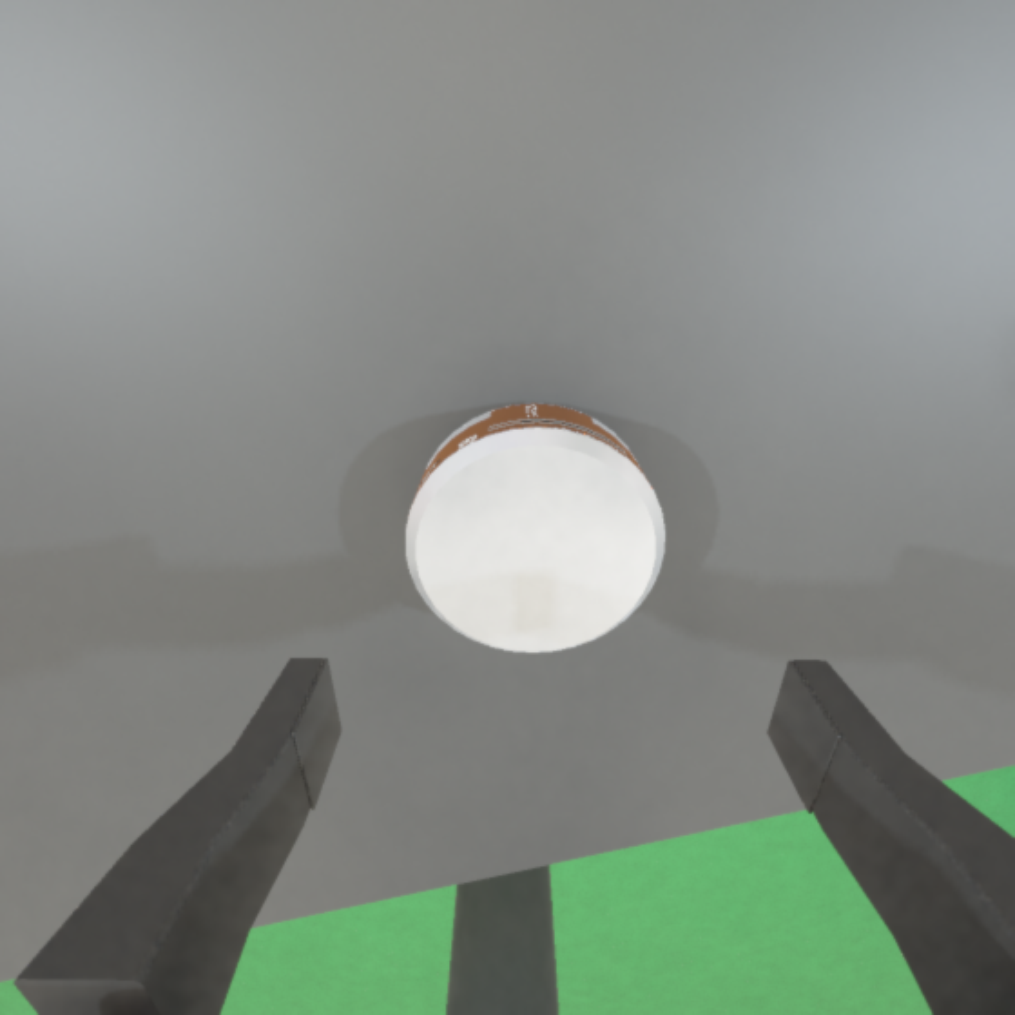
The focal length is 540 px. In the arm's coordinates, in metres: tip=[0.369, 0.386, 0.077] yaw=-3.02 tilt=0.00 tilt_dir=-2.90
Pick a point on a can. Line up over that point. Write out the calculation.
Can: pixel (533, 530)
Going straight down, the gripper lands at: (542, 565)
Error right in the picture ≈ -0.003 m
Error up in the picture ≈ 0.014 m
Picture right, in the arm's axes = (cos(yaw), sin(yaw)) = (cos(-3.02), sin(-3.02)) = (-0.993, -0.121)
Picture up, in the arm's axes = (-sin(yaw), cos(yaw)) = (0.121, -0.993)
Move = error right * picture right + error up * picture up = -0.003 * (-0.993, -0.121) + 0.014 * (0.121, -0.993) = (0.005, -0.014) m
Goal = tip + move = (0.369, 0.386) + (0.005, -0.014) = (0.374, 0.372) m
Distance to move = sqrt(0.005^2 + (-0.014)^2) = 0.015 m
Already lined up (within 0.02 m)? 0.015 < 0.02, so yes
